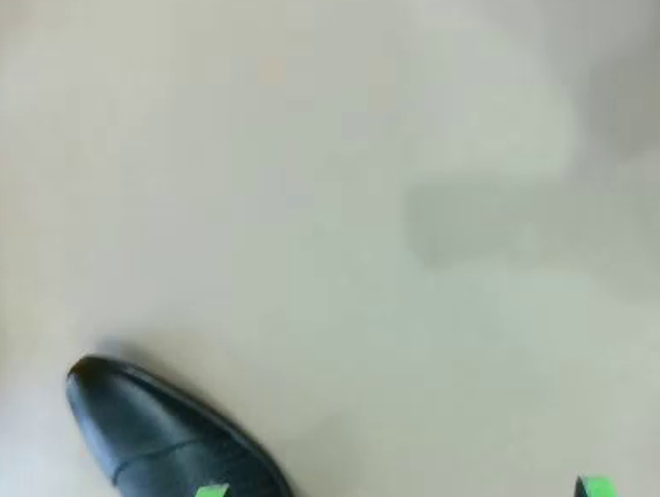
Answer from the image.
Q1. Pixel column 23, row 163 is how far from the camera?
A1. roughly 352 mm

Q2. From this vantage point, how far off is pixel column 447, row 275?
A2. roughly 275 mm

Q3. farther from camera: pixel column 252, row 328 or pixel column 14, row 418?
A3. pixel column 14, row 418

Q4. What distance is pixel column 18, row 61 from the camera at?
A4. roughly 333 mm

Q5. Assess if pixel column 31, row 128 is at a larger distance from the camera than pixel column 622, row 321. Yes or no?
A5. yes

Q6. In the actual world, pixel column 31, row 128 is how far from pixel column 622, row 321?
A6. roughly 336 mm

Q7. Q: distance between pixel column 14, row 418 and pixel column 23, row 163?
A7. roughly 209 mm

